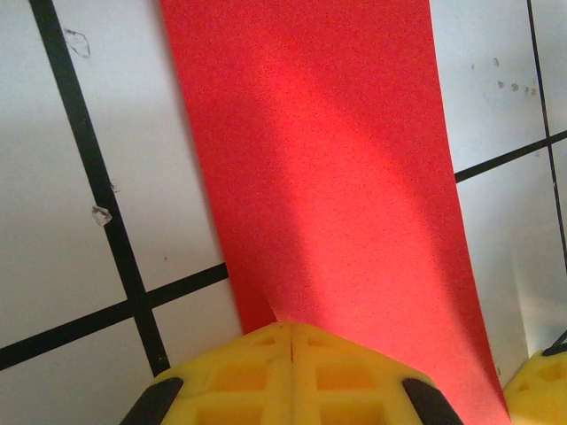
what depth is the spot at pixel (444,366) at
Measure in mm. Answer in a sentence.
That's 130 mm.
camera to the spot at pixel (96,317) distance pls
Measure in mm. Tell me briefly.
Close to 72 mm.
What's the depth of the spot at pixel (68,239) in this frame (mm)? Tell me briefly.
Somewhere near 70 mm.
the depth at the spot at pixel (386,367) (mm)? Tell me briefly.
Somewhere near 68 mm.
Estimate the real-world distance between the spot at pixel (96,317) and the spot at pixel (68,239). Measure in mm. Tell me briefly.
~17 mm
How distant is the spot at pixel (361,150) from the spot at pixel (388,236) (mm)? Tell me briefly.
About 30 mm, straight-line.
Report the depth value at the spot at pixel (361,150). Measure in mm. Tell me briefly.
About 109 mm from the camera.
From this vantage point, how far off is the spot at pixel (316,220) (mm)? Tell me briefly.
Looks like 101 mm.
